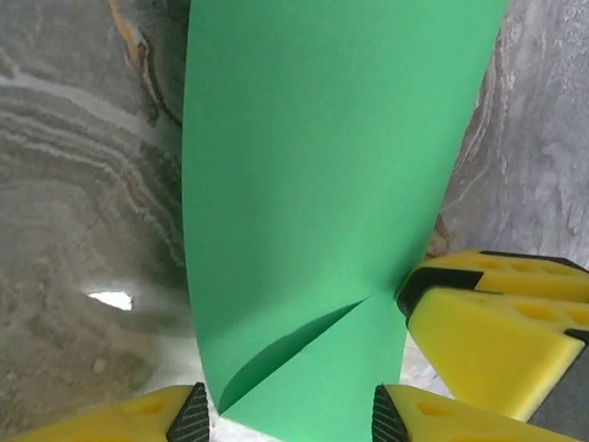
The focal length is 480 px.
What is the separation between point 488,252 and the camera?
0.173 m

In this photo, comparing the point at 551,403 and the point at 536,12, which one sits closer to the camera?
the point at 551,403

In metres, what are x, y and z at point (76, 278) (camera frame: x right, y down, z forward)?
(-0.035, 0.009, 0.075)

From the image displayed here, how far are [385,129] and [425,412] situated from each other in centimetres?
6.2

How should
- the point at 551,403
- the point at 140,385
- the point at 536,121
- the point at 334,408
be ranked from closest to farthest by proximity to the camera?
the point at 140,385
the point at 551,403
the point at 334,408
the point at 536,121

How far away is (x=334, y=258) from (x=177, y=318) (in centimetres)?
4.1

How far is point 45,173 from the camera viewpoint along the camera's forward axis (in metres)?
0.066

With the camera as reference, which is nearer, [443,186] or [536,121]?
[443,186]

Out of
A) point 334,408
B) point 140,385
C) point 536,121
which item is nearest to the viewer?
point 140,385

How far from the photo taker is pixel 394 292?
14.8 cm

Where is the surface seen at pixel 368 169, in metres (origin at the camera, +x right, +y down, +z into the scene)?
(0.017, -0.012, 0.112)

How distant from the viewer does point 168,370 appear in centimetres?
9.7

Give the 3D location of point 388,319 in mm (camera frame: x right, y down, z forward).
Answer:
(30, 31, 150)

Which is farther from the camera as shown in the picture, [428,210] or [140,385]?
[428,210]

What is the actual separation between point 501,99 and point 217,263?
11.3cm

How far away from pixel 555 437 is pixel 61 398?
0.080 metres

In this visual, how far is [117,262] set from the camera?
7.9cm

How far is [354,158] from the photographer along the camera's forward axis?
0.107 m

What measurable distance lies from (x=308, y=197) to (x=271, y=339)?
0.114ft

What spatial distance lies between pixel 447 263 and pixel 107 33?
0.404 feet

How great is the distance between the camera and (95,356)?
0.083m

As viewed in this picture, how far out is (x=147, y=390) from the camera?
0.313ft

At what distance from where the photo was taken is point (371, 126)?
10.7 cm
